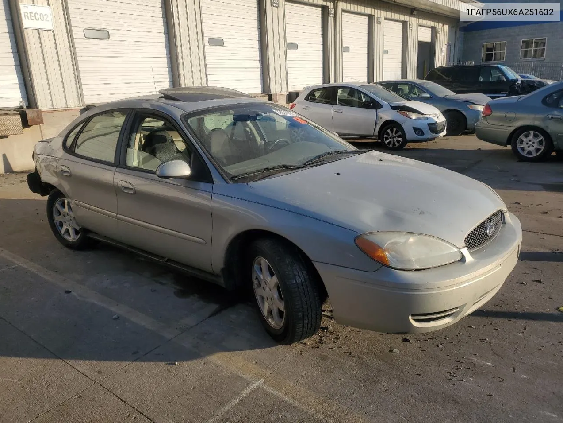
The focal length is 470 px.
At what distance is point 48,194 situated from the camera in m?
5.24

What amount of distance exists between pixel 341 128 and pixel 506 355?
8425 millimetres

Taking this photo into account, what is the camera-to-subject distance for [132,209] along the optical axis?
3.89m

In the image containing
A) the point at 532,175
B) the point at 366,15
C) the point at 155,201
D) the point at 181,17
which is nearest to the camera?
the point at 155,201

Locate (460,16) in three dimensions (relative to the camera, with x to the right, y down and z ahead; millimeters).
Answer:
(9712, -10552, 25603)

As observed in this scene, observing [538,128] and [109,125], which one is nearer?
[109,125]

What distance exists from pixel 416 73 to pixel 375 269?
72.3 ft

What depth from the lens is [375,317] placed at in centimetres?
265

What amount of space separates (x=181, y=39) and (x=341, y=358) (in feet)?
33.5

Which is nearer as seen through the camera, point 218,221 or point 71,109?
point 218,221

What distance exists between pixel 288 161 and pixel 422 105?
7991mm

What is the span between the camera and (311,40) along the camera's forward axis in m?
15.8

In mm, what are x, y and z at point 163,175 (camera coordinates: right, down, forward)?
(-823, -250, 3288)

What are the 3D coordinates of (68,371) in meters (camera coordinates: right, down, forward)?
(-1.32, 0.99, 2.92)

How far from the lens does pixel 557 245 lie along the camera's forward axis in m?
4.61

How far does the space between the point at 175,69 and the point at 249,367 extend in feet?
32.6

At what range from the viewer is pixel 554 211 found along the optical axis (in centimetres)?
566

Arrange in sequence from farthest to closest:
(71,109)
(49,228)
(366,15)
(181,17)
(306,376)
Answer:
(366,15) → (181,17) → (71,109) → (49,228) → (306,376)

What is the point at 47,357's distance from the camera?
122 inches

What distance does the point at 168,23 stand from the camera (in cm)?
1126

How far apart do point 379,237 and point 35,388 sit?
2.19 metres

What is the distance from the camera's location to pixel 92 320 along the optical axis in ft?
11.5
